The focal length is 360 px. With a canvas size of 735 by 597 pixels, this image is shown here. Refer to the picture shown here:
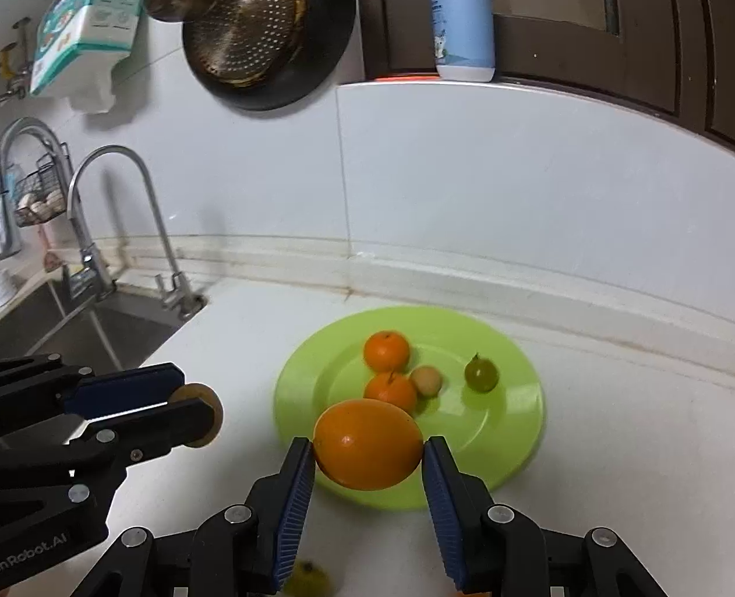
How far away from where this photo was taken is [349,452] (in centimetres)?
10.5

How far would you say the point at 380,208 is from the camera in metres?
0.391

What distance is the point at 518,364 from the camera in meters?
0.291

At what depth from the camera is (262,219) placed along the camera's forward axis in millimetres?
459

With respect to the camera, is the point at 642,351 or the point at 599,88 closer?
the point at 599,88

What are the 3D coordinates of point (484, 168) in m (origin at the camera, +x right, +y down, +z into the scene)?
(0.113, -0.130, 0.325)

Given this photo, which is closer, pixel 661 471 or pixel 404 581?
pixel 404 581

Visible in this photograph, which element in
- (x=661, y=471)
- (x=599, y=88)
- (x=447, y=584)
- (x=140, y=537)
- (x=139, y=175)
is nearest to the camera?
(x=140, y=537)

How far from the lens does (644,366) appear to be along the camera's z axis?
0.989 ft

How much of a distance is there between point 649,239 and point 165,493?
1.639 feet

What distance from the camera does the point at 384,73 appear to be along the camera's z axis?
0.364m

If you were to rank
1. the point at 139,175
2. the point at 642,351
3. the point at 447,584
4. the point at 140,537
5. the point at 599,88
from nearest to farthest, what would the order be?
the point at 140,537, the point at 447,584, the point at 599,88, the point at 642,351, the point at 139,175

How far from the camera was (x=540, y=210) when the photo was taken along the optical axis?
1.055 ft

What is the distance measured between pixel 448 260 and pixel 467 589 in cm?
35.9

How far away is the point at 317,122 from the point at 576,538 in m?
0.405

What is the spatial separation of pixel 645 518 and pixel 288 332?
38.5 centimetres

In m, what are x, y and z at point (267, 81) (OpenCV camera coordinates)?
(-0.102, -0.231, 0.317)

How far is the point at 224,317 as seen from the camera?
16.60 inches

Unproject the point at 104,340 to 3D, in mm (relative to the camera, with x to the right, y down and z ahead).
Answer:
(-396, 48, 433)

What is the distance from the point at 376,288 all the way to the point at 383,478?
0.332 meters

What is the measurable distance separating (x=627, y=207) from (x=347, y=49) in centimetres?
32.5

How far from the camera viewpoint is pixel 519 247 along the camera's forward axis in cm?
35.1
